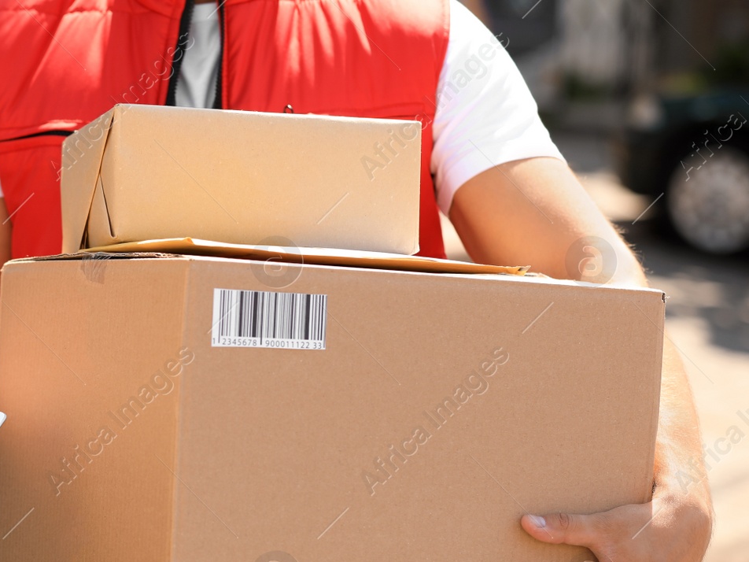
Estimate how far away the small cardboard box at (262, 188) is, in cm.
324.0
